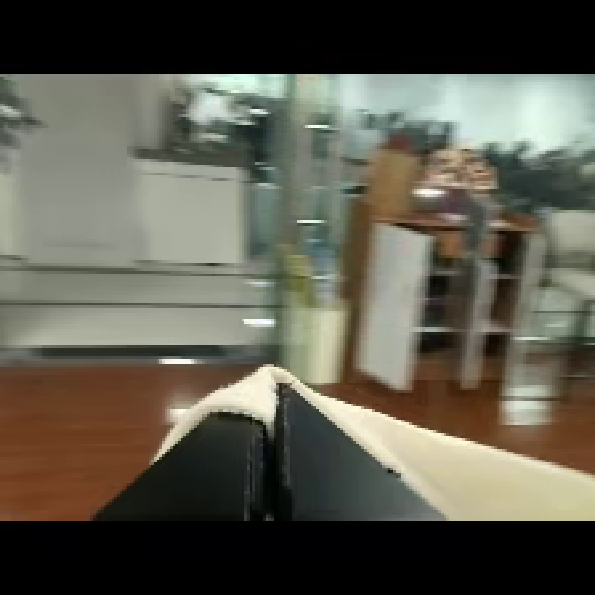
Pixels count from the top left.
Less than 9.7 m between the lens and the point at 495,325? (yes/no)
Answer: yes
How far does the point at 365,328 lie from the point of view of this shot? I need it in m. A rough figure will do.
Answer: around 3.6 m
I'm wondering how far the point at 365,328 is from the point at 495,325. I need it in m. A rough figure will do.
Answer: around 0.9 m
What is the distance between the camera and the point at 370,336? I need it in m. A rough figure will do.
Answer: around 3.6 m
